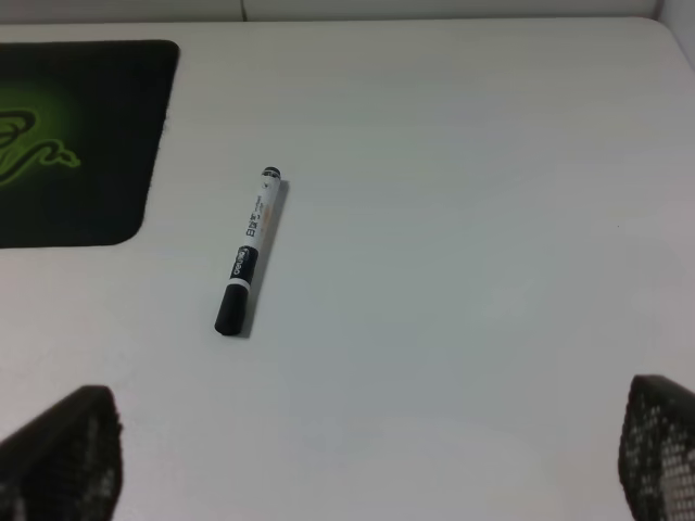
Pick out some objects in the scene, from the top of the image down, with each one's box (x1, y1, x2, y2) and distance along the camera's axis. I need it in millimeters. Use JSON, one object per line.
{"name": "black mouse pad", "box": [0, 41, 178, 247], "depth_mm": 535}
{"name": "black and white marker", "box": [215, 167, 281, 335], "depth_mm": 412}

